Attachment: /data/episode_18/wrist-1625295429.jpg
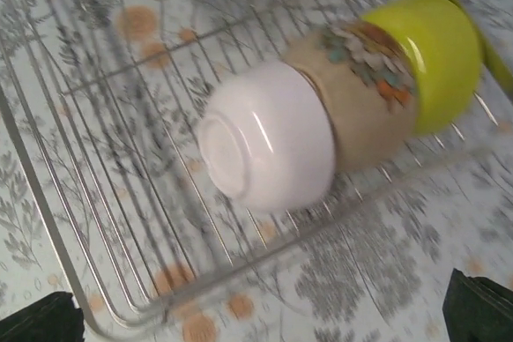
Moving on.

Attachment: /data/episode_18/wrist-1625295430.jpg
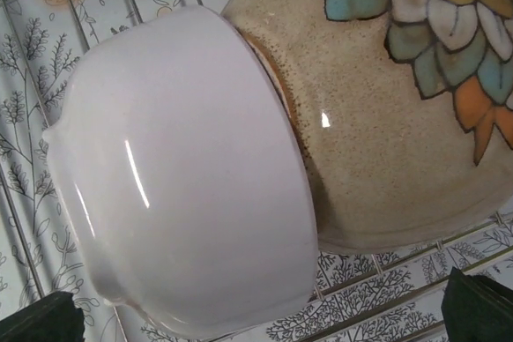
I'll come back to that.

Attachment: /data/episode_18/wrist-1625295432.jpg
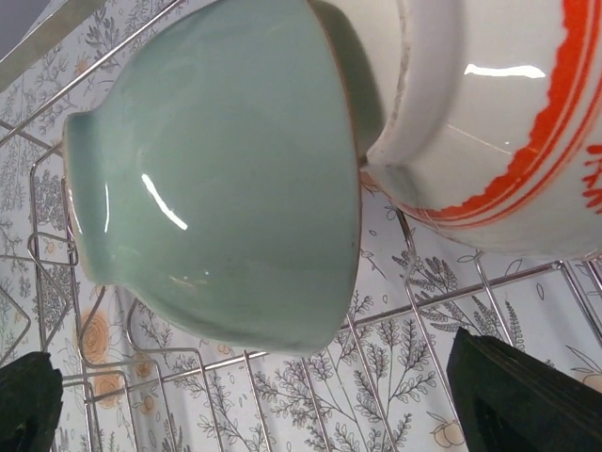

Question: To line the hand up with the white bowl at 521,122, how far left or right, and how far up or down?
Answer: right 4.6 centimetres and up 5.9 centimetres

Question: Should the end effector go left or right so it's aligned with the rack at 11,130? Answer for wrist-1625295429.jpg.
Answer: left

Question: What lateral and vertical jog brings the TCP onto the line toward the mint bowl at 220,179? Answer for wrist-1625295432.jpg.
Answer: left 0.7 centimetres and up 4.4 centimetres

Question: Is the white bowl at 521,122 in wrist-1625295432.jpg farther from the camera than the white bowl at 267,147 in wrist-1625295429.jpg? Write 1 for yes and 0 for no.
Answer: 0

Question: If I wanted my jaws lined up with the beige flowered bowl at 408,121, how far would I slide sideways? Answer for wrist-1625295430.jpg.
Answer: right 3.3 centimetres

